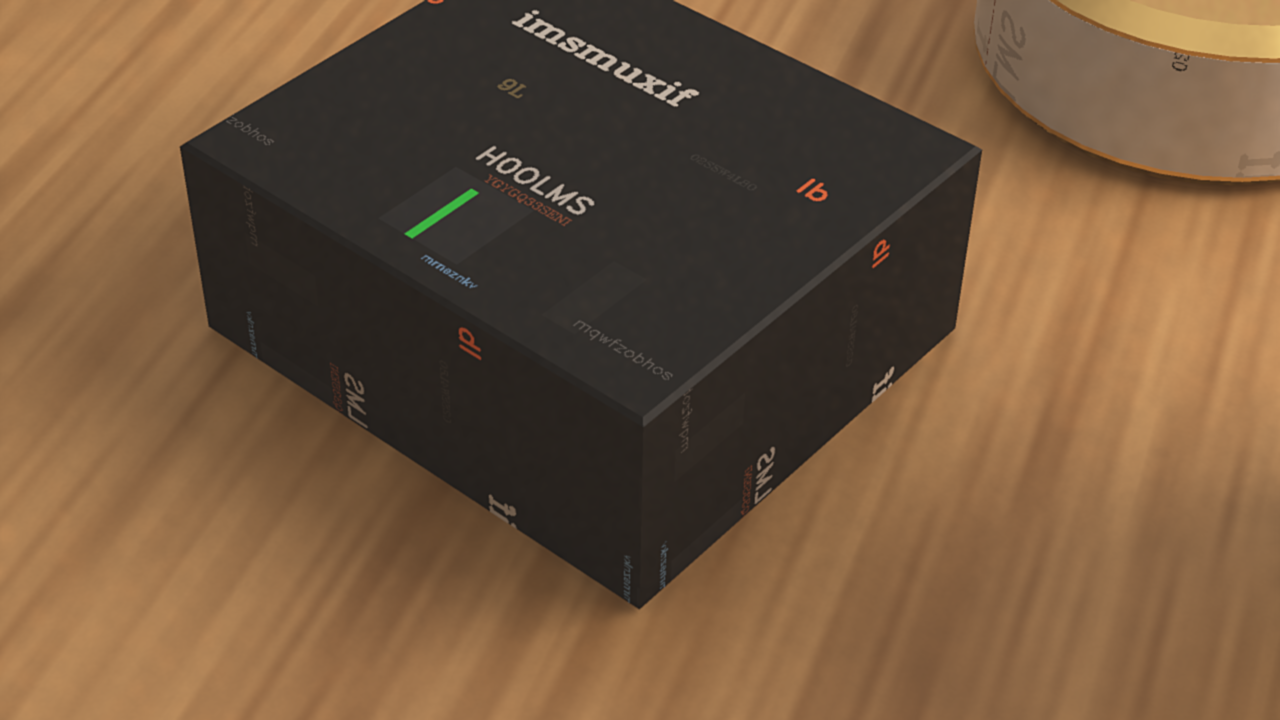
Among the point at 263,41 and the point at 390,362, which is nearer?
the point at 390,362

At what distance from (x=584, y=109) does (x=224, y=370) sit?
7.4 centimetres

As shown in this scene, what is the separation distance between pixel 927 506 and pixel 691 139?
0.068 m

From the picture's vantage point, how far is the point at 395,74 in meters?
0.355

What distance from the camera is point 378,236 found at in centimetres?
32.5

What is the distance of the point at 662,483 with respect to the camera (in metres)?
0.310

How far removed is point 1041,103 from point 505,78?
0.108 meters

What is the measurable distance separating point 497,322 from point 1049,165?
0.452 feet

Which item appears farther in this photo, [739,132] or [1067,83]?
[1067,83]

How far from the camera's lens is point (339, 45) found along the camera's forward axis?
430mm

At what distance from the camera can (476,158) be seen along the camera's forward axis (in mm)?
339

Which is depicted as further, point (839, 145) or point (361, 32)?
point (361, 32)

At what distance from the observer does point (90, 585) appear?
1.069ft

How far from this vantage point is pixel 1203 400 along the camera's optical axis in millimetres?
359

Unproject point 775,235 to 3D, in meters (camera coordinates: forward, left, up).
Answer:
(0.326, -0.020, 0.019)

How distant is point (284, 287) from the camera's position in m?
0.343

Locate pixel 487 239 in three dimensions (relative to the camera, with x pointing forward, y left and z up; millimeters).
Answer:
(325, 23, 18)
